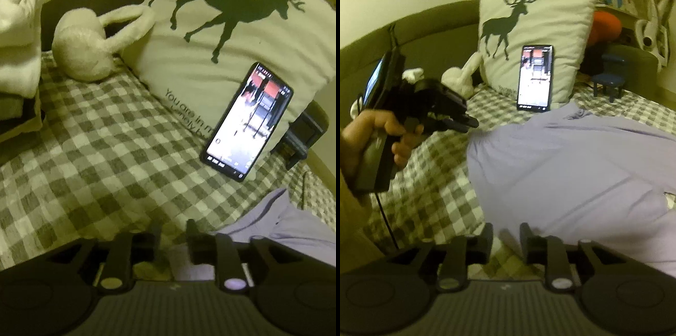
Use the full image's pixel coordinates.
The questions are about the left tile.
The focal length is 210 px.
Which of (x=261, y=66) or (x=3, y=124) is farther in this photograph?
(x=261, y=66)

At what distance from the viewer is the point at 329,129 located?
1.384 meters

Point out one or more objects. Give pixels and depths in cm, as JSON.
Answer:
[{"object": "plush rabbit", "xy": [81, 52], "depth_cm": 22.6}]

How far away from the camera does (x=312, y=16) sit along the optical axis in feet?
0.633

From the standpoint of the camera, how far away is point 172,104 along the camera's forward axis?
28.8 cm

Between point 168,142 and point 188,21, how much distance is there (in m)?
0.176

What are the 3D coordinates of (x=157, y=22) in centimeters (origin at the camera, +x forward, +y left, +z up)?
(26.3, 1.7, 22.0)

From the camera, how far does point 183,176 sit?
22.7cm

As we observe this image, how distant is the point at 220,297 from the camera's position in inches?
2.04

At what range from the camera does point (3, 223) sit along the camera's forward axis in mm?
130

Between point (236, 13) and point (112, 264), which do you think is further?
point (236, 13)

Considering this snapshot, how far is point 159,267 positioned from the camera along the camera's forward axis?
6.00 inches

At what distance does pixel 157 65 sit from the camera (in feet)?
0.929

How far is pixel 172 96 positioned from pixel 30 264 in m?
0.264

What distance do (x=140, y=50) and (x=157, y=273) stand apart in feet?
1.005

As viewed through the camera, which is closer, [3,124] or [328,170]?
[3,124]

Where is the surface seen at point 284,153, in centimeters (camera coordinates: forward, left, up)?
(40.8, -25.1, 3.2)

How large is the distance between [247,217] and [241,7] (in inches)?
10.66
